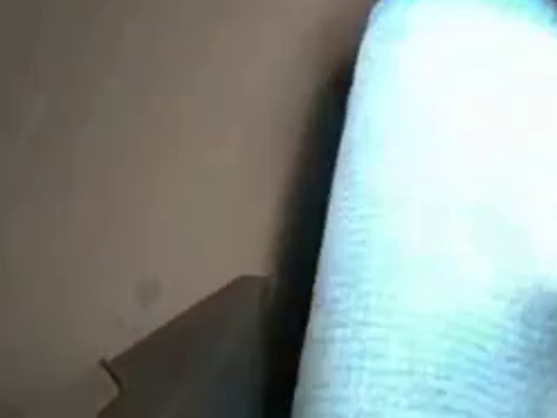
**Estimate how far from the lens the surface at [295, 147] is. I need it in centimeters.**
I'd say 13 cm.

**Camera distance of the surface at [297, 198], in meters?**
Maybe 0.13 m.

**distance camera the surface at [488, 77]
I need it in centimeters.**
It's 13 cm away.

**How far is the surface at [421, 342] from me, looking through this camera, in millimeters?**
The camera is 108 mm from the surface at [421, 342].

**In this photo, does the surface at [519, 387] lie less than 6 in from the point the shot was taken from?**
yep

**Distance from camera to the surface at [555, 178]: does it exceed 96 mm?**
yep

